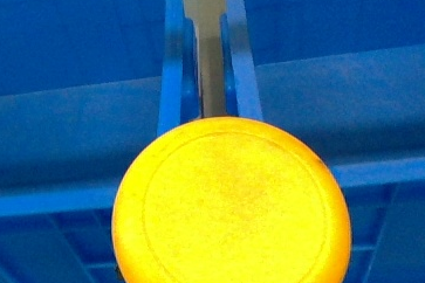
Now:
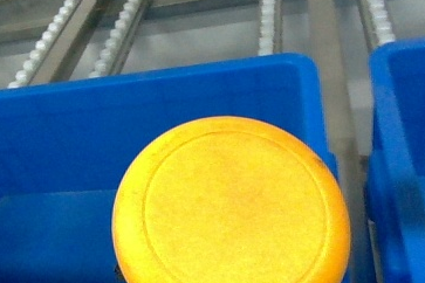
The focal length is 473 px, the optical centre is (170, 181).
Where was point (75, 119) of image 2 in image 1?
out of view
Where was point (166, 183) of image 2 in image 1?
moved
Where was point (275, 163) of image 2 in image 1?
moved
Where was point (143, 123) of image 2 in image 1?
[35, 21]
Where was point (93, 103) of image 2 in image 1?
out of view
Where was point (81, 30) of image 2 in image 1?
out of view
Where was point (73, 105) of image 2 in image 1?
out of view
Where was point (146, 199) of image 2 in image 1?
moved
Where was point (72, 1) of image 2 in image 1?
out of view
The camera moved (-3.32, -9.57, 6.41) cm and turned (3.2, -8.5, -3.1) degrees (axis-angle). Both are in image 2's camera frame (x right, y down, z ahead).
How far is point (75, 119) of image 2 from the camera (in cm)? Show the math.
In image 1: out of view, so can't triangulate
Depth by eye ≈ 49.9 cm
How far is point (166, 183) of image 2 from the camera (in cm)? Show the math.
In image 1: it moved, so can't triangulate
Depth by eye ≈ 7.2 cm
